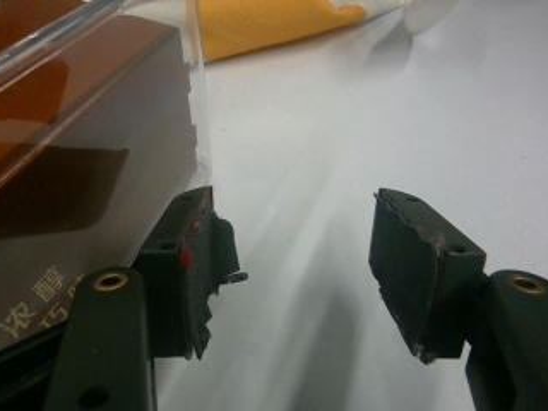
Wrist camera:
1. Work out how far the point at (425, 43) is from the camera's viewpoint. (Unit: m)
about 0.210 m
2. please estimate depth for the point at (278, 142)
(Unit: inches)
about 6.1 in
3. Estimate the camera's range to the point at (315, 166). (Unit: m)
about 0.149 m
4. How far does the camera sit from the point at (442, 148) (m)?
about 0.161 m
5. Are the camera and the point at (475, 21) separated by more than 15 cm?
yes
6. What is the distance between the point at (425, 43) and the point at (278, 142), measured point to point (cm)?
about 11.9 cm
